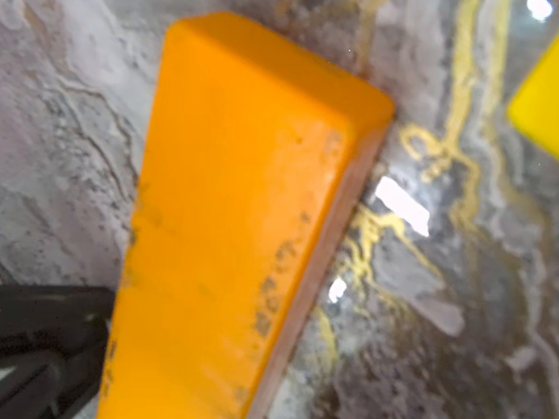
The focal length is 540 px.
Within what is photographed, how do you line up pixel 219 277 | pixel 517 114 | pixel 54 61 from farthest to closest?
pixel 54 61 > pixel 219 277 > pixel 517 114

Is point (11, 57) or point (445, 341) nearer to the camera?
point (445, 341)

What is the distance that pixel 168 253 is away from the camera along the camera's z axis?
8.2 centimetres

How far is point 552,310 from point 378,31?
0.041 metres

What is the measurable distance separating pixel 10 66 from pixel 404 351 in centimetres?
9.0

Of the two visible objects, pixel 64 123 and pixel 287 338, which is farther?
pixel 64 123

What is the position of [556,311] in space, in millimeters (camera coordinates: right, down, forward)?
(36, 12, 71)

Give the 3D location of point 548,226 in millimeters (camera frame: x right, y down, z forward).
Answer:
(33, 2, 67)

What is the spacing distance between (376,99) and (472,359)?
39 mm

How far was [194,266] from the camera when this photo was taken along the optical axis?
8.1 centimetres

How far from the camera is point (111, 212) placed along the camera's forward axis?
4.28 inches

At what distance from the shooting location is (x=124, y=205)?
0.347 feet

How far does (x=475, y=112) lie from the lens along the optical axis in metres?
0.067

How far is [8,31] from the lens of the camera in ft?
0.342

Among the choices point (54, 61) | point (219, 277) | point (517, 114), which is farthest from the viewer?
point (54, 61)

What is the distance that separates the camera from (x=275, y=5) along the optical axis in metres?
0.075

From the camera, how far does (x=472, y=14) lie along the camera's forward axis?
6.3cm

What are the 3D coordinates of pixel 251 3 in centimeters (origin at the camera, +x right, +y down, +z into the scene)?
(-0.4, -2.8, 7.6)

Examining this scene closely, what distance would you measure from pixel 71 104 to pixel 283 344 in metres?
0.058

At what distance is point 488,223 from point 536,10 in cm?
2.5

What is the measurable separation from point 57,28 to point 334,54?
5.5cm

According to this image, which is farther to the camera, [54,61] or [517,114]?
[54,61]

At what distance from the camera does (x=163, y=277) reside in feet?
0.277
